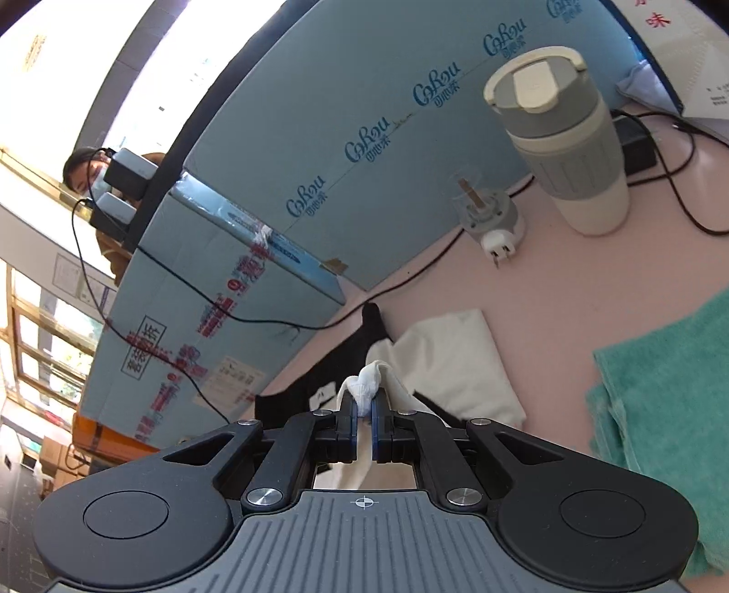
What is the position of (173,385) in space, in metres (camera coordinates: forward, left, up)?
(0.475, 0.308, -0.113)

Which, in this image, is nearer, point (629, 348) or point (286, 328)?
point (629, 348)

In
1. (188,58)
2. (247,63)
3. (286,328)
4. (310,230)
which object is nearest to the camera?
(247,63)

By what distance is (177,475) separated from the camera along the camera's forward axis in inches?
2.33

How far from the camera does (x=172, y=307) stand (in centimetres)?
40.1

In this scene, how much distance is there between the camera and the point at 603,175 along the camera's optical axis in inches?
7.07

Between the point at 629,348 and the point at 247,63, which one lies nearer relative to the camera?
the point at 629,348

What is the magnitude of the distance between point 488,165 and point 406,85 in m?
0.123

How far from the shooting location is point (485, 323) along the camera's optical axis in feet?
0.963

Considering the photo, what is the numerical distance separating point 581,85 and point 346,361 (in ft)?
1.189

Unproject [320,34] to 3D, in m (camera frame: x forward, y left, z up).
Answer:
(0.218, 0.039, 0.240)

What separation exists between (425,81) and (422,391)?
0.289m

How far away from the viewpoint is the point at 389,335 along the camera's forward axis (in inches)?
14.99

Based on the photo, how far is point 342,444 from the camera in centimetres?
9.1

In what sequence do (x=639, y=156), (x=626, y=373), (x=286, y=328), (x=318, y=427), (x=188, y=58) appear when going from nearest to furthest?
(x=318, y=427), (x=626, y=373), (x=639, y=156), (x=286, y=328), (x=188, y=58)

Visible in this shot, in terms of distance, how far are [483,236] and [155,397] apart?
539mm

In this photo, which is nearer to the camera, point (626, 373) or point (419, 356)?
point (626, 373)

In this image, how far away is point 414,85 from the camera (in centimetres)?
25.8

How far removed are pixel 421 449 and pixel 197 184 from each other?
0.415 m

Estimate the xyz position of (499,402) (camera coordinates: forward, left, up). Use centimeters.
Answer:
(24.9, -10.5, -6.9)

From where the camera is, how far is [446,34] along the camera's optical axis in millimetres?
220

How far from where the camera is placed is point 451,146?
1.000 ft

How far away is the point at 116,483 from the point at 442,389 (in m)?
0.274
